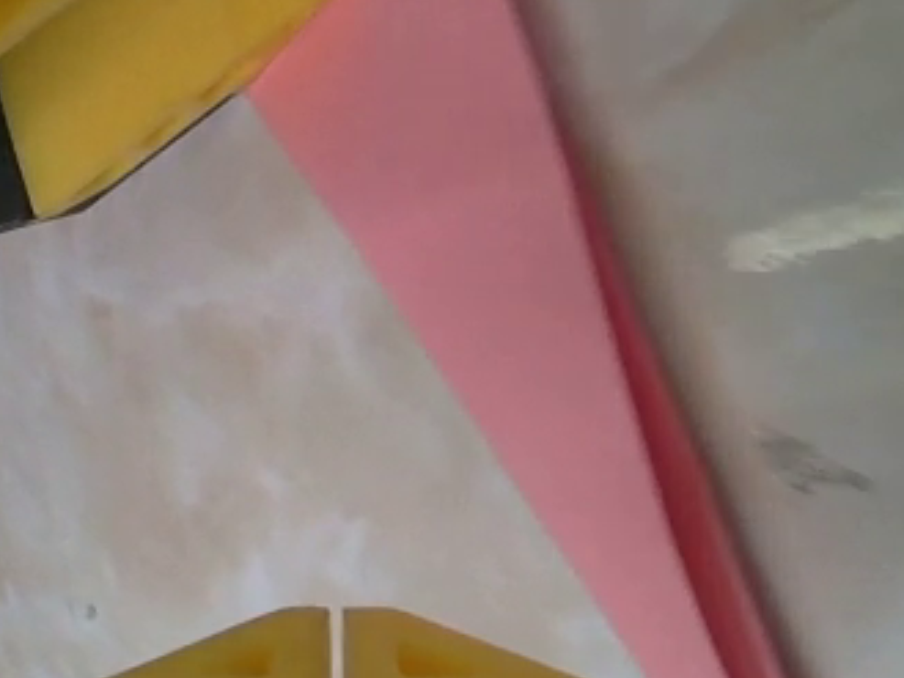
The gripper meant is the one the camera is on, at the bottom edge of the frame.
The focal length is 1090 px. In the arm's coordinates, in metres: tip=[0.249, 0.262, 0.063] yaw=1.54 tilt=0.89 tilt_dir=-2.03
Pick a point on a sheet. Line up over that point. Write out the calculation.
Sheet: at (471, 157)
Spot straight below the gripper: (672, 508)
Offset right in the image ≈ -0.031 m
Offset up in the image ≈ 0.041 m
Image right, in the arm's axes = (cos(yaw), sin(yaw)) = (cos(1.54), sin(1.54)) = (0.031, 1.000)
Image up, in the arm's axes = (-sin(yaw), cos(yaw)) = (-1.000, 0.031)
Move = offset right × image right + offset up × image up = -0.031 × (0.031, 1.000) + 0.041 × (-1.000, 0.031) = (-0.042, -0.030) m
New position = tip + move = (0.249, 0.262) + (-0.042, -0.030) = (0.207, 0.232) m
Length of the move = √((-0.042)² + (-0.030)²) = 0.052 m
Lined up before the move (within 0.02 m)? 0.052 ≥ 0.02, so no
